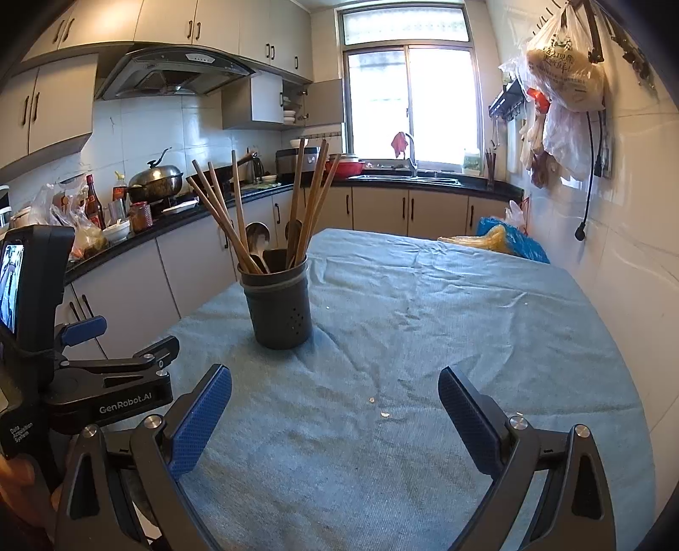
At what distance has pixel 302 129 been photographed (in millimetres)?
2018

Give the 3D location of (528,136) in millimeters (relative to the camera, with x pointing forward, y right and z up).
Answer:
(674, 772, 622)

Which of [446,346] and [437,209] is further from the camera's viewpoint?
[437,209]

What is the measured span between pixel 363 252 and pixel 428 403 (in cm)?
40.2

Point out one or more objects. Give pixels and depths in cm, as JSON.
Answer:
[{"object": "table", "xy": [424, 339], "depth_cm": 31.1}, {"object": "dark grey utensil holder", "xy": [279, 305], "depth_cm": 27.6}]

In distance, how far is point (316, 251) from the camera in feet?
1.932

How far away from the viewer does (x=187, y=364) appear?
27.5 centimetres

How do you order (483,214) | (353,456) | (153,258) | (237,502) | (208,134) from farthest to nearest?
(208,134), (483,214), (153,258), (353,456), (237,502)

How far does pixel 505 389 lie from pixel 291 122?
2.365 m

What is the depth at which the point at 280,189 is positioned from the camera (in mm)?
1481

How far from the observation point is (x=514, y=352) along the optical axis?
271 millimetres

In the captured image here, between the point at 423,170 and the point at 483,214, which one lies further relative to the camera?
the point at 423,170

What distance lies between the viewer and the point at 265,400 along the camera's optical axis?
23.6 cm

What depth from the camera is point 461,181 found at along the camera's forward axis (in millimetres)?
1648

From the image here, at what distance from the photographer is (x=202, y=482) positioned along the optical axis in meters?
0.148

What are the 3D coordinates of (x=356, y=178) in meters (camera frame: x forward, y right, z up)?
(1.662, 0.150, 0.786)

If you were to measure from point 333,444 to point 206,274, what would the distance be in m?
1.106

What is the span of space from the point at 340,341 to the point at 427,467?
184mm
